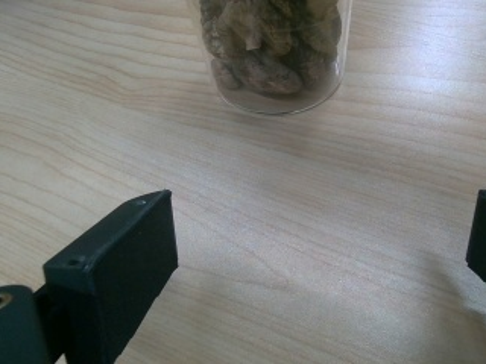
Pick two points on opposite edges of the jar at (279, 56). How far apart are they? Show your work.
Actual size ≈ 5.8 cm
Edges: (207, 56), (345, 56)
Size in pixels = 345 - 207 = 138 px
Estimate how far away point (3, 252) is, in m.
0.116
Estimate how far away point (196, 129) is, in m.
0.143
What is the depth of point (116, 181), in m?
0.131
